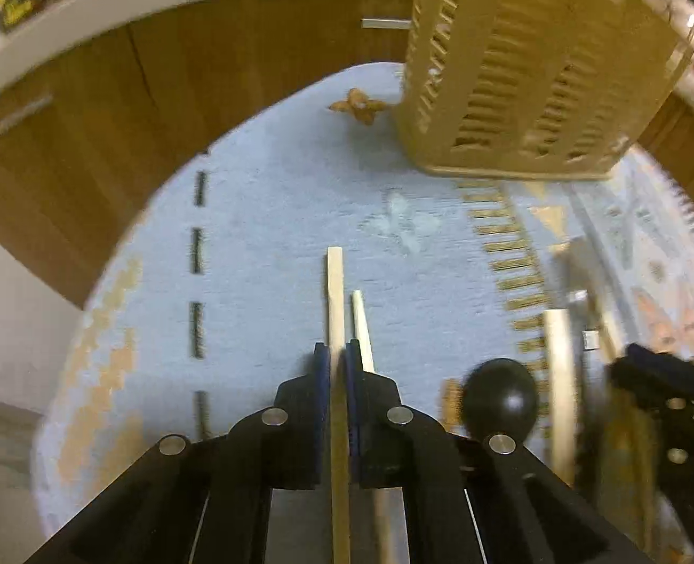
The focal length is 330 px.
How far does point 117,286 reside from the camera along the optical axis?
14.0 centimetres

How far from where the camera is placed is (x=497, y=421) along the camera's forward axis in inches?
4.62

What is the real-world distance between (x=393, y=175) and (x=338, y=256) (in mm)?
61

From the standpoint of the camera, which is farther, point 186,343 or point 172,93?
point 172,93

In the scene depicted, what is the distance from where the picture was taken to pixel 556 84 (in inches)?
4.57

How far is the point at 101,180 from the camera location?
1.070ft

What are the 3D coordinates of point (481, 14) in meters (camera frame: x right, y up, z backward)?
(0.054, 0.105, -0.089)

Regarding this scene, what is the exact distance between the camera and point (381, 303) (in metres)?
0.144

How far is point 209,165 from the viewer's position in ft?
0.572

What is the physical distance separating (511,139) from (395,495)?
18.5 centimetres

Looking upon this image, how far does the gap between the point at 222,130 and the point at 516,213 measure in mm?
327

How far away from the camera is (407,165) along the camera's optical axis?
180 millimetres

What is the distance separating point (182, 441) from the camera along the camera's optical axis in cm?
6.6

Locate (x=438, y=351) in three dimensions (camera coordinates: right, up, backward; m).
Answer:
(0.039, -0.030, -0.136)

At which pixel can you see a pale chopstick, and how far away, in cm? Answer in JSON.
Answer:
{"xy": [335, 292], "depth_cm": 14.4}

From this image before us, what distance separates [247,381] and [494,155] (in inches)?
6.87

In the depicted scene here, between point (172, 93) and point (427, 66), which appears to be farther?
point (172, 93)

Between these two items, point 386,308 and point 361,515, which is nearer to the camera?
point 361,515
